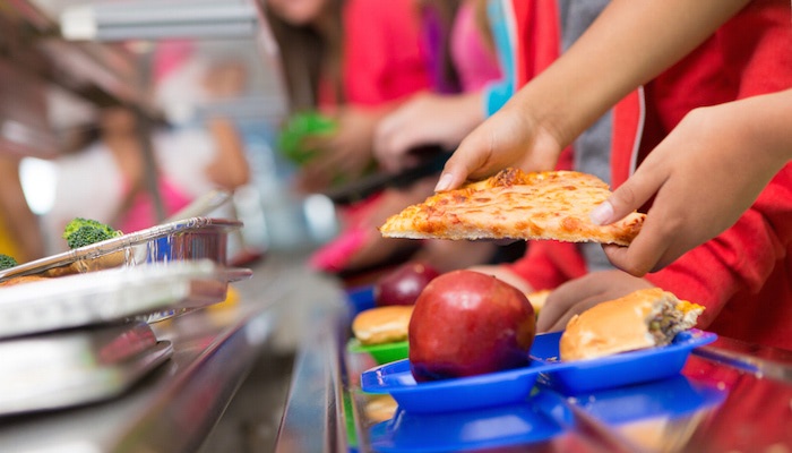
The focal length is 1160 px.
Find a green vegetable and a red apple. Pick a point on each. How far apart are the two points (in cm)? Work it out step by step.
Green vegetable: at (87, 232), depth ≈ 73.8 cm
Red apple: at (468, 327), depth ≈ 66.4 cm
Gap in the image plane ≈ 24.4 cm
Depth gap = 73.8 - 66.4 = 7.4 cm
Total distance = √(gap in the image plane² + depth gap²) = √(24.4² + 7.4²) = 25.5 cm
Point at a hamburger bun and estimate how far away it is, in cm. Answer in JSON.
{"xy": [627, 324], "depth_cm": 67.0}
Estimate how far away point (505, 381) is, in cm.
64.6
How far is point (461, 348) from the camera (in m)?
0.66
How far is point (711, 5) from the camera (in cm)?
86.5
